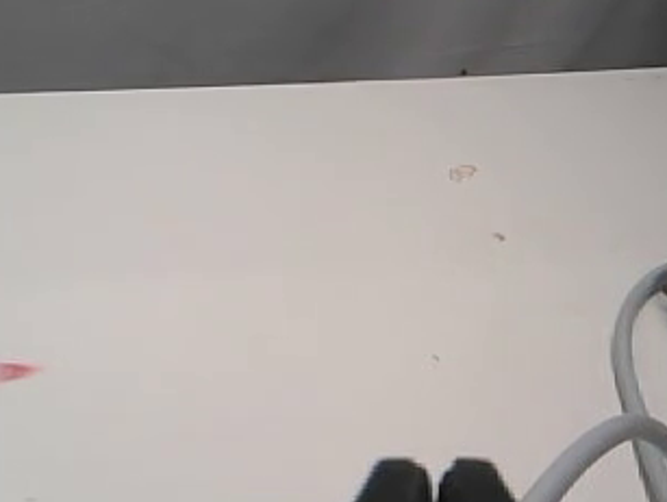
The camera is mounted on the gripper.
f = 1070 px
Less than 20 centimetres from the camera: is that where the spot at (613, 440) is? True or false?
False.
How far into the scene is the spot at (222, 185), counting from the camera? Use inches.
Estimated at 23.0 inches.
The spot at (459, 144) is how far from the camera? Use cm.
The depth is 61.1 centimetres.
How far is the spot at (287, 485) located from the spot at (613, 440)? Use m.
Roughly 0.119 metres in a straight line.
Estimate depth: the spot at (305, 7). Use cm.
The spot at (305, 7) sits about 94.8 centimetres away.
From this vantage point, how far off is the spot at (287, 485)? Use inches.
Approximately 15.1 inches.
